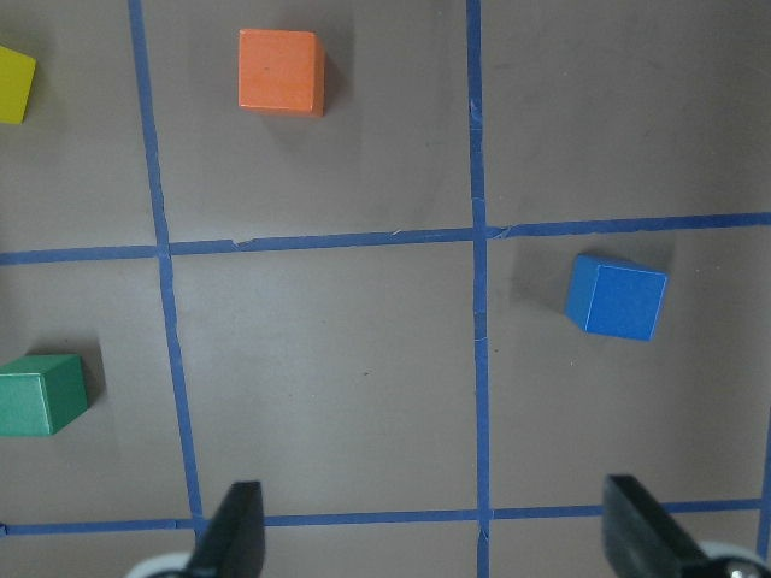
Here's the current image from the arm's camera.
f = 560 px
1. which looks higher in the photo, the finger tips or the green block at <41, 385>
the green block at <41, 385>
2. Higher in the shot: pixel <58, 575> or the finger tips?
the finger tips
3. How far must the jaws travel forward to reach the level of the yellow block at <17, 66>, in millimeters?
approximately 253 mm
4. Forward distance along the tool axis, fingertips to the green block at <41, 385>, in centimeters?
approximately 24.3 cm
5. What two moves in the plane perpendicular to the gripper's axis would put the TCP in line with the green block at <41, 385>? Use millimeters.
left: 265 mm / down: 40 mm
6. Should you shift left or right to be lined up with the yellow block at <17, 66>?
left
